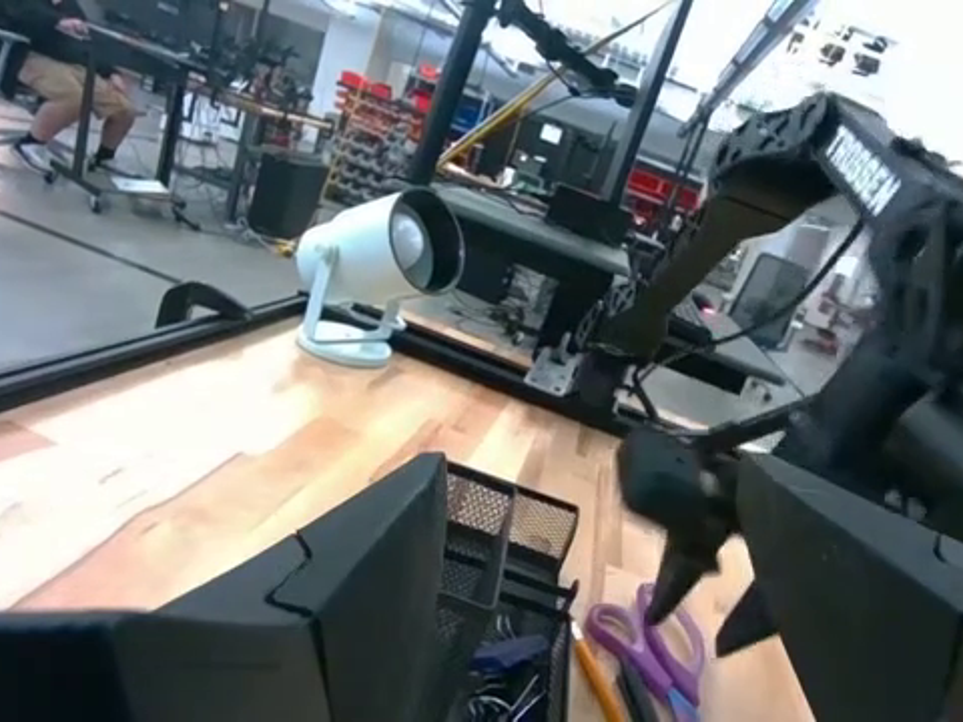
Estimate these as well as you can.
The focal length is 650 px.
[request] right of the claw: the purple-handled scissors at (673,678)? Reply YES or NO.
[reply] YES
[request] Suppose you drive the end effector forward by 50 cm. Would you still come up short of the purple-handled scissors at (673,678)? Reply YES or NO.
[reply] NO
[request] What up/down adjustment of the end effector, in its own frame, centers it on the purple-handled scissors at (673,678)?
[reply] down by 24.8 cm
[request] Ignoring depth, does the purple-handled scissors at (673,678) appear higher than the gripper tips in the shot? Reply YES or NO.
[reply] NO
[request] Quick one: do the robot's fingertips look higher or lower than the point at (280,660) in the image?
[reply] higher
